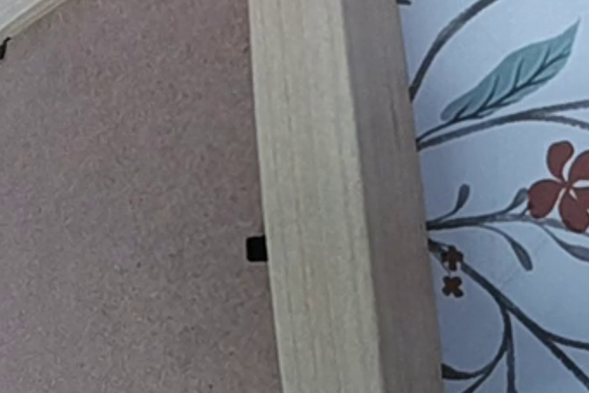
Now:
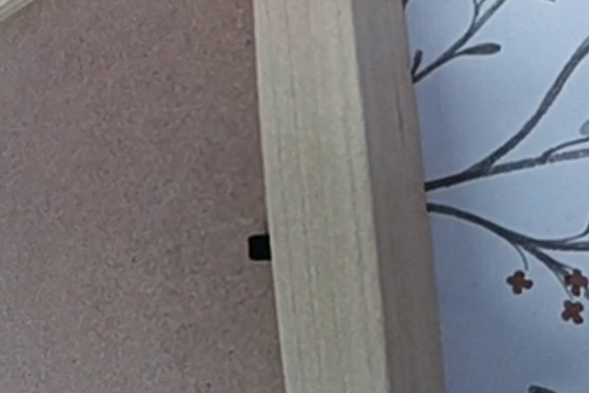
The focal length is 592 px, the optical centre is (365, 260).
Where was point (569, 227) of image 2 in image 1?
[439, 207]
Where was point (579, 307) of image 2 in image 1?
[458, 281]
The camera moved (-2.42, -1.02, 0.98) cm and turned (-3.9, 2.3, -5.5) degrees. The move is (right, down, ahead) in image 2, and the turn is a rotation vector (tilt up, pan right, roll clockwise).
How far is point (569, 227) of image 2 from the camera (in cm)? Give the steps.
Match in image 1: (439, 207)
Lens distortion: too large to triangulate
Depth ≈ 9.7 cm
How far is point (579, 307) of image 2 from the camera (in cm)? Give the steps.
Match in image 1: (458, 281)
Lens distortion: too large to triangulate
Depth ≈ 9.7 cm
